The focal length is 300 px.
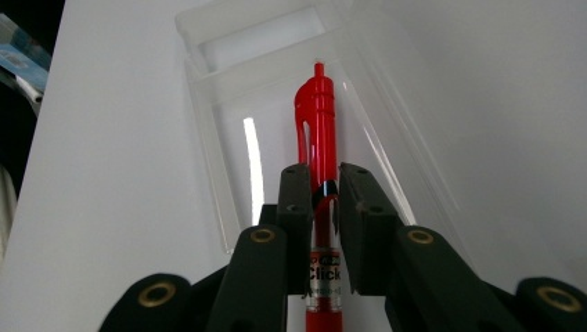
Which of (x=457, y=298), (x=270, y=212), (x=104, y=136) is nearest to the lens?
(x=457, y=298)

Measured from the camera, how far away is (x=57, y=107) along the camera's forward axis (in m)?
0.16

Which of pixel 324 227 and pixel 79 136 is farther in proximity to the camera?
pixel 79 136

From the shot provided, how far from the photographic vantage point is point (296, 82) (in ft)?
0.48

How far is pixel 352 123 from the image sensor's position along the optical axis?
13.3cm

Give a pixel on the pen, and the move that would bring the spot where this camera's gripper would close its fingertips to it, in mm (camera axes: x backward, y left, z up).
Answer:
(320, 130), offset (12, 0, 18)

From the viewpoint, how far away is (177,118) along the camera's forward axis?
0.15 metres

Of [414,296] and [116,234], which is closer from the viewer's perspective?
[414,296]

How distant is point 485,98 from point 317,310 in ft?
0.37

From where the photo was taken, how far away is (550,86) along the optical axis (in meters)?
0.13

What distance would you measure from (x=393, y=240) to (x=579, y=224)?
8.8 cm

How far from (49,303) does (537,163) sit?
20.3 cm

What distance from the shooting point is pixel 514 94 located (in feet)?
0.42

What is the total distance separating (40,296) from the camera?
12.4 cm

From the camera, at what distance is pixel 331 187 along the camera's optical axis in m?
0.10

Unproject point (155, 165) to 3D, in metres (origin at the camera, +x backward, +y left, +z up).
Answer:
(-0.140, 0.064, 0.000)

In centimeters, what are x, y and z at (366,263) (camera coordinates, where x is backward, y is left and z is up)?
(-6.9, -1.7, -2.2)

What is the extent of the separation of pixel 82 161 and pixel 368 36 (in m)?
0.15
